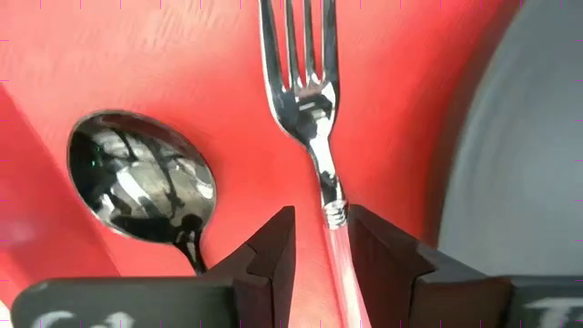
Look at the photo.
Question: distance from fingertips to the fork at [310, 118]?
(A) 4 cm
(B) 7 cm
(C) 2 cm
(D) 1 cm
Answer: A

